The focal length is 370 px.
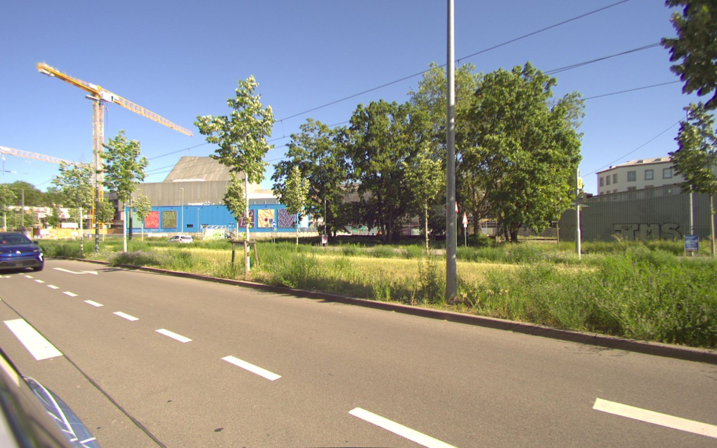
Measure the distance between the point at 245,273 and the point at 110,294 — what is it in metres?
3.35

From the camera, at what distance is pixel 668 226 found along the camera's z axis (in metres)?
29.6

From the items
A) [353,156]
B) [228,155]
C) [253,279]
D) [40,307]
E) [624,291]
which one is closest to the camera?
[624,291]

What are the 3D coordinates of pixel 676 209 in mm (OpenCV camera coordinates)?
(25494, -1017, 29316)

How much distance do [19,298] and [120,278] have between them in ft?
11.0

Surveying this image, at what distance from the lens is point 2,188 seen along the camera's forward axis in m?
33.4

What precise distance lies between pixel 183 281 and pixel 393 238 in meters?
34.7

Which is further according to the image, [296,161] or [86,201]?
[296,161]

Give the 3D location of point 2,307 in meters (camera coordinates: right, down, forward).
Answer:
(-7.21, 1.68, 7.66)

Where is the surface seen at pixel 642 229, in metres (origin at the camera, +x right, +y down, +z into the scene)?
(23.93, 0.54, 30.80)

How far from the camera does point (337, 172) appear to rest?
39165 millimetres

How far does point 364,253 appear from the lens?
801 inches

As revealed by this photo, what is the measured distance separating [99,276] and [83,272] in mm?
2222

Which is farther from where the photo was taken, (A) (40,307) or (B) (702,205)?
(B) (702,205)

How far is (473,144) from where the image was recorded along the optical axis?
3477 cm

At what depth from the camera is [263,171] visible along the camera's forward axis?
1201 cm

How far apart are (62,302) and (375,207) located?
39.3 metres

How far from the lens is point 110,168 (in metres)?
17.8

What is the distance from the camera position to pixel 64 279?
12018mm

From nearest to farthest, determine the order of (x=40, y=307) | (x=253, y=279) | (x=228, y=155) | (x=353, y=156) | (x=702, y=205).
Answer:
(x=40, y=307)
(x=253, y=279)
(x=228, y=155)
(x=702, y=205)
(x=353, y=156)

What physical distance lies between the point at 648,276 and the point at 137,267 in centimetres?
1582

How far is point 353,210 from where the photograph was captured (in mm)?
48503

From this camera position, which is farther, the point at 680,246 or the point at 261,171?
the point at 680,246
